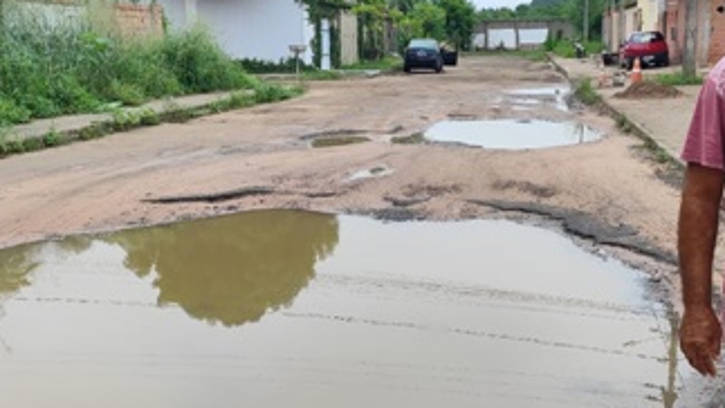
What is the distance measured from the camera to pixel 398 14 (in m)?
52.8

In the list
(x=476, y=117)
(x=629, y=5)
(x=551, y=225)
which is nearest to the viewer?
(x=551, y=225)

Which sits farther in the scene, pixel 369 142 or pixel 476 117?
pixel 476 117

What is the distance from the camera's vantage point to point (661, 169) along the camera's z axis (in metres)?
10.0

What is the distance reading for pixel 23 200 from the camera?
8.93 metres

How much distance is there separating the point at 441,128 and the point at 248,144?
2.96 metres

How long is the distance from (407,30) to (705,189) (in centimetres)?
5564

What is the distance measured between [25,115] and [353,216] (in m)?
8.87

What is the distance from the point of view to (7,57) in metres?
16.0

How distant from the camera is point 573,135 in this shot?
13357 millimetres

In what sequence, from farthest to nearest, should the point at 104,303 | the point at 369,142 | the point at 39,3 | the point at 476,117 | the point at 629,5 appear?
the point at 629,5 → the point at 39,3 → the point at 476,117 → the point at 369,142 → the point at 104,303

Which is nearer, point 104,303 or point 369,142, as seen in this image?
point 104,303

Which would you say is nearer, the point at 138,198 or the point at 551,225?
the point at 551,225

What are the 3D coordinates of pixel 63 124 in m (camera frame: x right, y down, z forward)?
(-4.47, -1.18, 14.70)

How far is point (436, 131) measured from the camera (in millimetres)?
13731

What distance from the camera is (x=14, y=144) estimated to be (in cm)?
1267

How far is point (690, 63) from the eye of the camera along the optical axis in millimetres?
23554

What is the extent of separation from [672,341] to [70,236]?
4.64 metres

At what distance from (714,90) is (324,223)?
17.9ft

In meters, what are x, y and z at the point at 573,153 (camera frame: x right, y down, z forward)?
(2.42, -0.58, 11.16)

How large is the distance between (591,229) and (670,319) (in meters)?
2.10

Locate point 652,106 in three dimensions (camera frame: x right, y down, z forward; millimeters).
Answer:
(4975, -1669, 16725)

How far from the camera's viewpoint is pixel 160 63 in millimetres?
21137
